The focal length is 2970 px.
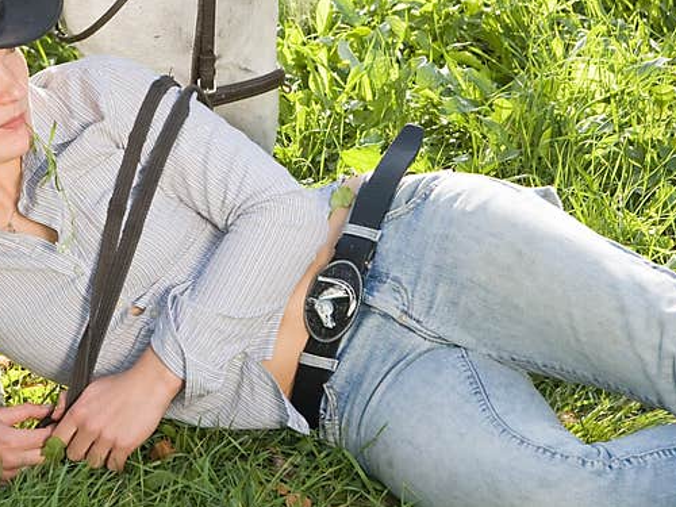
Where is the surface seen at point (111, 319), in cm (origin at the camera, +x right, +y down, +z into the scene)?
(-40, 12, 521)

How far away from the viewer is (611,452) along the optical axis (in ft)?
16.3

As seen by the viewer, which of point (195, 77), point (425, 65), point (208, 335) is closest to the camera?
point (208, 335)

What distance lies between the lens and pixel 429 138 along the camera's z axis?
8.02 m

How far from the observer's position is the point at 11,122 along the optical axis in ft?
16.3

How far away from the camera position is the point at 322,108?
822 centimetres

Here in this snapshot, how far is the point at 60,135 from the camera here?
17.2ft

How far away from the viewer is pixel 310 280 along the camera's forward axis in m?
5.26

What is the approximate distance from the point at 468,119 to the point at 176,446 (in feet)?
7.55

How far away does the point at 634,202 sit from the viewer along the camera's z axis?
7552 mm

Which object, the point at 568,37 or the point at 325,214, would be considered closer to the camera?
the point at 325,214

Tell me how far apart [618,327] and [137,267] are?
0.88 meters

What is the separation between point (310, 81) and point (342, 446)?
3062 mm

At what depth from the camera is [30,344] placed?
527 centimetres

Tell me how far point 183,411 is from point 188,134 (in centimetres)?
55

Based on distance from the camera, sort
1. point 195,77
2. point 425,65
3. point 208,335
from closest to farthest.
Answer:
1. point 208,335
2. point 195,77
3. point 425,65

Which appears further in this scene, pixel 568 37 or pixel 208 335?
pixel 568 37

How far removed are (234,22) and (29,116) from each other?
1638 mm

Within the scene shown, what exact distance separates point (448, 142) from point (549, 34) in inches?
28.2

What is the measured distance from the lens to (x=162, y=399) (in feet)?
16.6

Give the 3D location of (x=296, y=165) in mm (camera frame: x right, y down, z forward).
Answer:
(-111, -236, 7978)

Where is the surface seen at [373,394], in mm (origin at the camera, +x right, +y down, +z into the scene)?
(62, 245, 5183)

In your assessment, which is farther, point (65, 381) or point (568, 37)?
point (568, 37)
